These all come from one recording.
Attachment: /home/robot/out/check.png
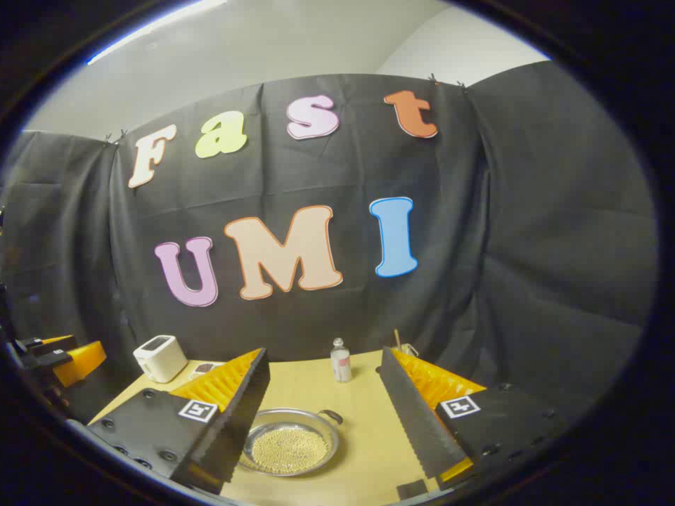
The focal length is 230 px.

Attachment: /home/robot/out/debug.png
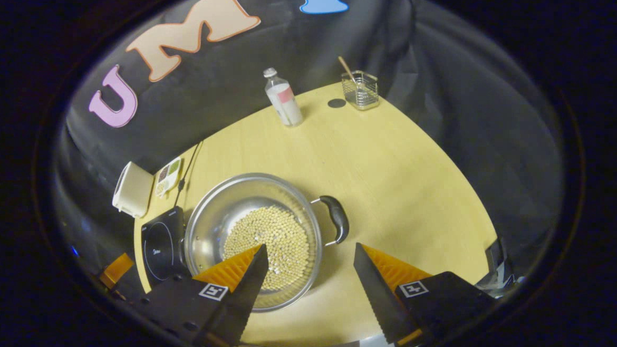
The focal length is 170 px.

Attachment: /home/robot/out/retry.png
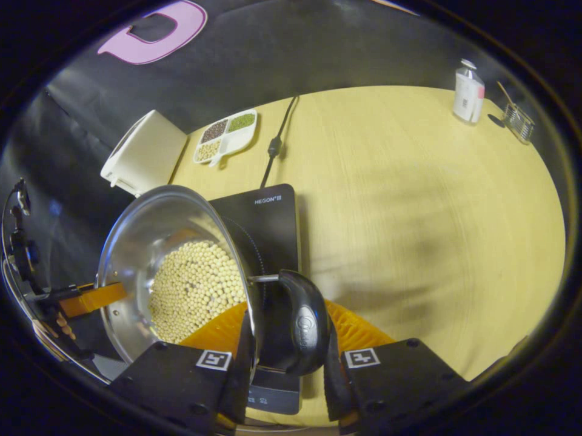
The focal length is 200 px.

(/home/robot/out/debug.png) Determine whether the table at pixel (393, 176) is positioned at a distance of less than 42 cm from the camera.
Yes
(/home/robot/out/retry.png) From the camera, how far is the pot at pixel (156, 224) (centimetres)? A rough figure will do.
22 cm
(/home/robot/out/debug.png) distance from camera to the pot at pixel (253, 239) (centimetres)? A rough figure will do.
29 cm
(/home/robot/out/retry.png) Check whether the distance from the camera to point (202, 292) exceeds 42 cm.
No
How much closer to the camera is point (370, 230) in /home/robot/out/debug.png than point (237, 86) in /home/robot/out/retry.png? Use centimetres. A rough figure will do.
5 cm
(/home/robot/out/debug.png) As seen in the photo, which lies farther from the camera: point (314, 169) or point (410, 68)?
Point (410, 68)
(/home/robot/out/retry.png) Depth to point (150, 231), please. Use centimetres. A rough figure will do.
22 cm
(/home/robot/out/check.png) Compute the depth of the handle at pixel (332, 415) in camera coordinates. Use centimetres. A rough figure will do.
44 cm
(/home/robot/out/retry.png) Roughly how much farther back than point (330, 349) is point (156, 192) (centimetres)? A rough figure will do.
11 cm
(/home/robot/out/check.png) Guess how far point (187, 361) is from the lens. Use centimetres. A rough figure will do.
73 cm
